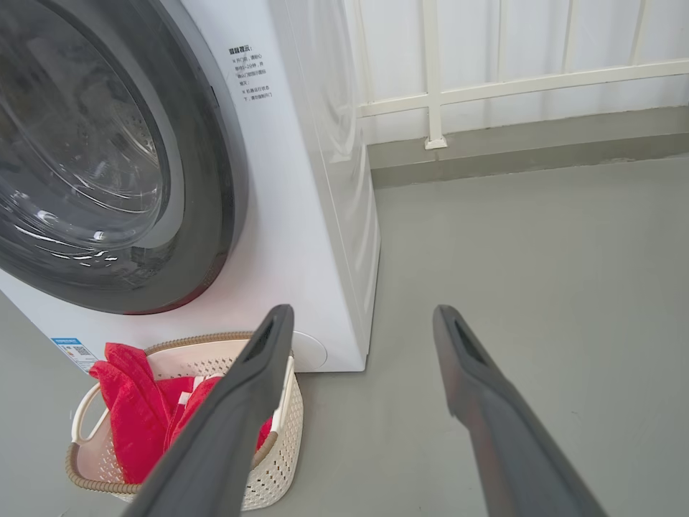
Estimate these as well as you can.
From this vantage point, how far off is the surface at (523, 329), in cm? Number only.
63.3
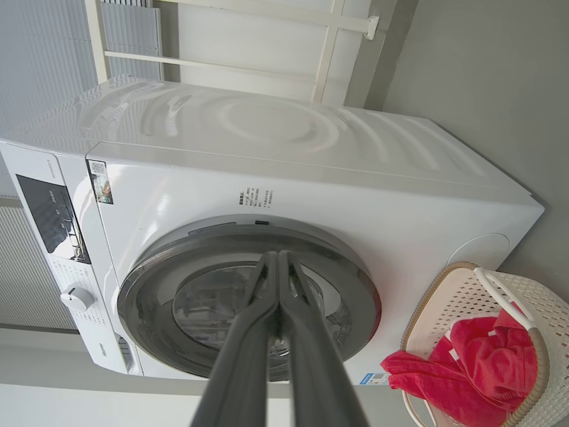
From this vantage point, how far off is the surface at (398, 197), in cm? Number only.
43.8
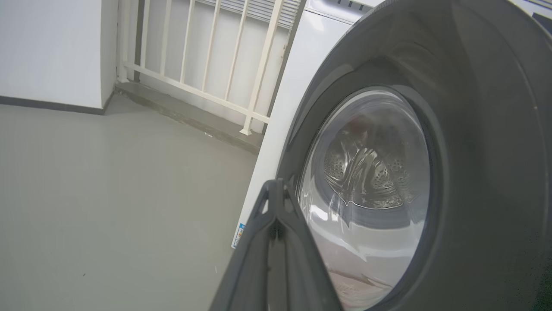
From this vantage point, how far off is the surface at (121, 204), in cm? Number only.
69.2
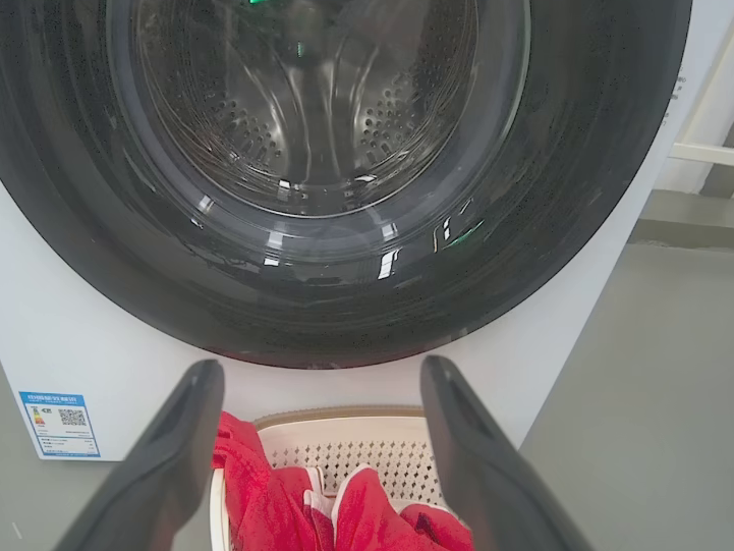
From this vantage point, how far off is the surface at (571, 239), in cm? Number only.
43.5
